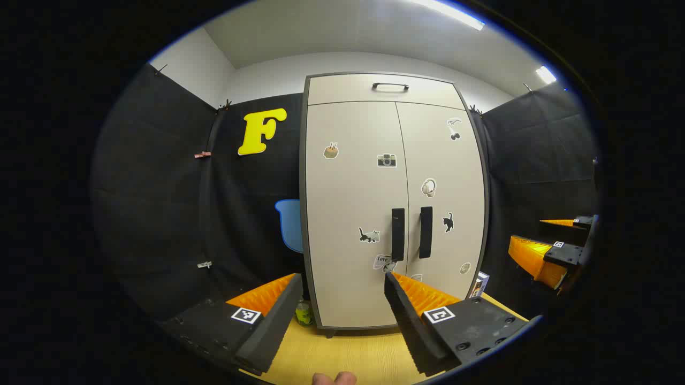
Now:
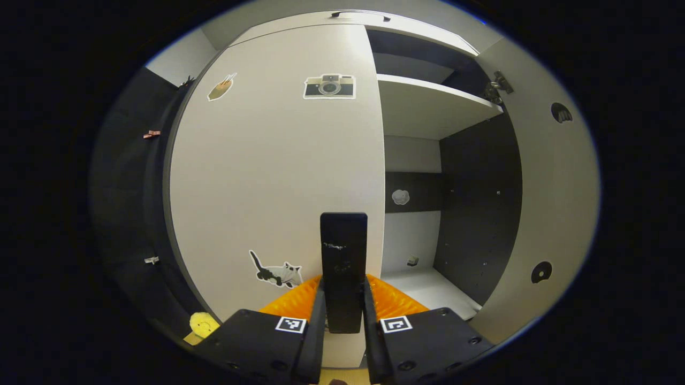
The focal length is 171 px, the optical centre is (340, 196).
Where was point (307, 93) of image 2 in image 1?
[378, 164]
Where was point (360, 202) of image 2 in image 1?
[398, 204]
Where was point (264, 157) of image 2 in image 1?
[364, 189]
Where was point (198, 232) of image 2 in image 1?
[328, 221]
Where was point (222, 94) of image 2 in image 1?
[334, 157]
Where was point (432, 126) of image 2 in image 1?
hidden
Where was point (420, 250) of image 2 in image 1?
hidden
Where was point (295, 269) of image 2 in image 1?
[375, 231]
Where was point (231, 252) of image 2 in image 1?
[347, 227]
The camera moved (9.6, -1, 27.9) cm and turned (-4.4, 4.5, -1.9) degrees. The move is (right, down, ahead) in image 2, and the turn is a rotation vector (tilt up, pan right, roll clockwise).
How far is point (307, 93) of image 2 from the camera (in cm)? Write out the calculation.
In image 1: (378, 164)
Lens distortion: too large to triangulate
Estimated depth ~ 13.7 cm
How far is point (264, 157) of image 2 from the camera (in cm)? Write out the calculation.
In image 1: (364, 189)
Lens distortion: too large to triangulate
Estimated depth ~ 13.9 cm
